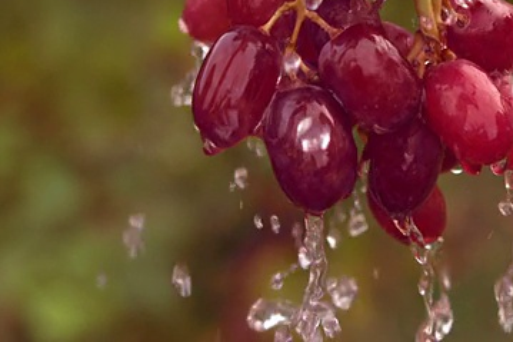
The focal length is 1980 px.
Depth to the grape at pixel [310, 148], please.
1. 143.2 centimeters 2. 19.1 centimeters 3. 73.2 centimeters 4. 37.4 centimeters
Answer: 4
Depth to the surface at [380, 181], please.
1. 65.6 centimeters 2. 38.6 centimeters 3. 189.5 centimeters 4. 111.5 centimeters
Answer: 2
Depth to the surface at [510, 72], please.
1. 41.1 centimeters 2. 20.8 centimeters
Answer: 1
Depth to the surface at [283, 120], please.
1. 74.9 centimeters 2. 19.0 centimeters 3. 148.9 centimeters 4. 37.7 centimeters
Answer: 4
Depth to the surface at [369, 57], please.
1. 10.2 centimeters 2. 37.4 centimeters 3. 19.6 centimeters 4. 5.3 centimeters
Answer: 2
